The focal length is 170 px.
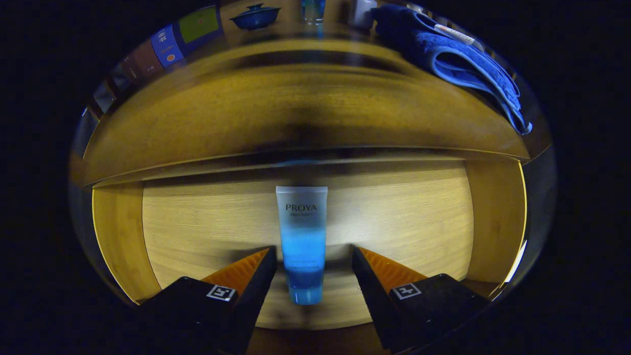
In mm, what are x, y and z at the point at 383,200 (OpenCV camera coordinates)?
(67, 25, 154)

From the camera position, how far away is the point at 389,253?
0.147 m

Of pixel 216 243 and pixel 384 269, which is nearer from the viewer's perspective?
pixel 384 269

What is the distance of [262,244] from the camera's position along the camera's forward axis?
0.143 metres

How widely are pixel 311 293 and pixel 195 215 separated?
15.0 cm

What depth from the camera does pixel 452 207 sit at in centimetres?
16.2

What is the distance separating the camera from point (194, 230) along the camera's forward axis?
0.470 feet

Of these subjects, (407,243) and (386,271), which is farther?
(407,243)

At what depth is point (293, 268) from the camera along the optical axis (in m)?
0.114

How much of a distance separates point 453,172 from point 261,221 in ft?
0.791

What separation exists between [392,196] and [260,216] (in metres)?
0.130

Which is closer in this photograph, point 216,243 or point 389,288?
point 389,288

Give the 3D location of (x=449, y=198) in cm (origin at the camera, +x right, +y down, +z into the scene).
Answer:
(17.2, 2.8, 16.3)

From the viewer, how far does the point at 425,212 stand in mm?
158

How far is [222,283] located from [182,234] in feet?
0.441

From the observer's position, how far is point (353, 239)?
5.73 inches

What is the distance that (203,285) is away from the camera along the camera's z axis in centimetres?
5.0
